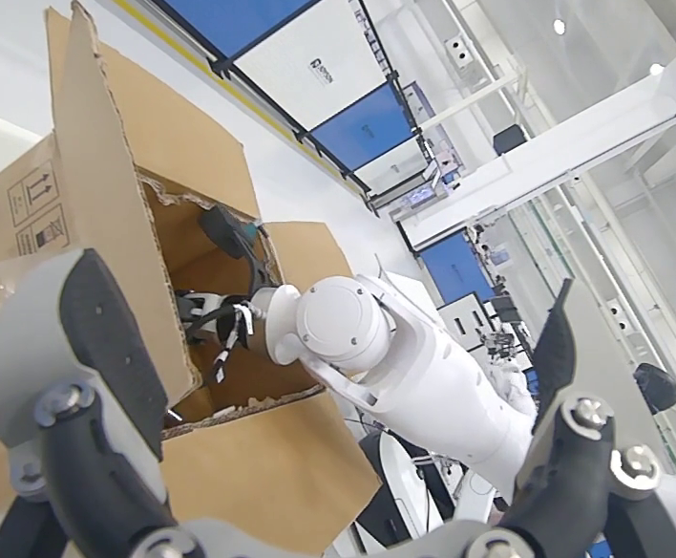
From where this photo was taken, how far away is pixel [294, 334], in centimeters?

About 42 centimeters from the camera.

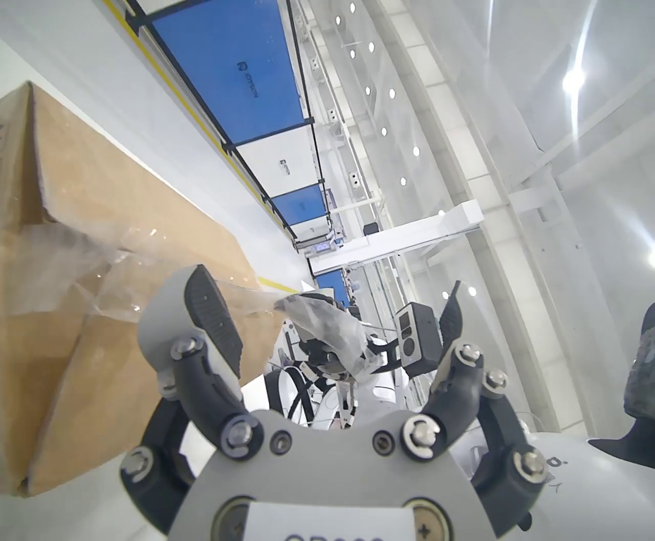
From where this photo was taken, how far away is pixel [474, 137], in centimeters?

About 498 centimeters from the camera.

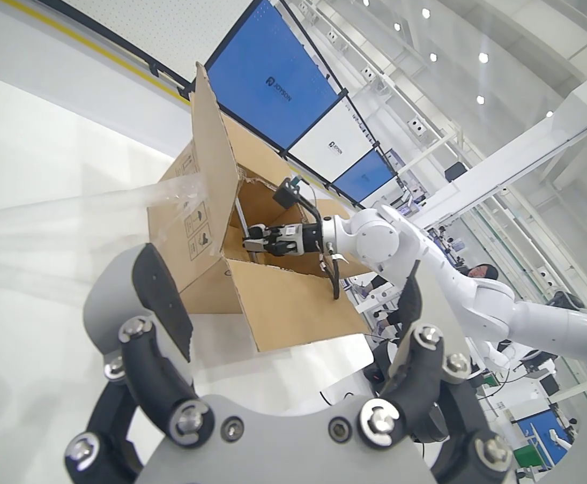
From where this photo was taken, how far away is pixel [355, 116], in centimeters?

About 345 centimeters from the camera.

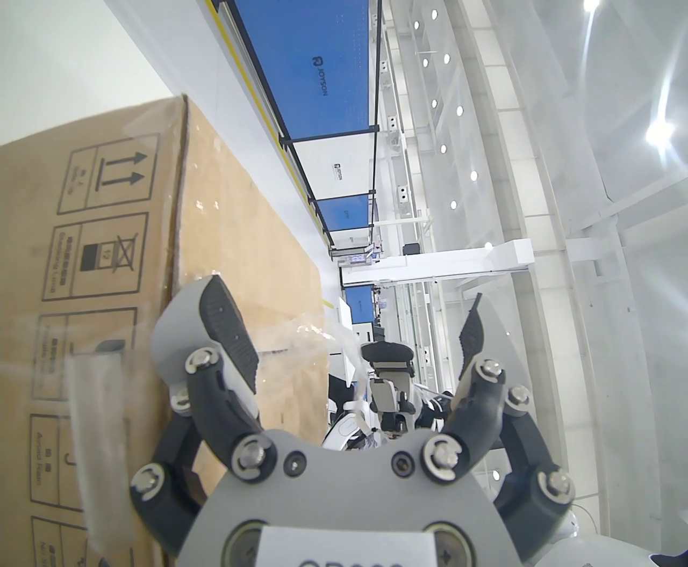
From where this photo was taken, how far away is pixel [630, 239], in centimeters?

About 353 centimeters from the camera.

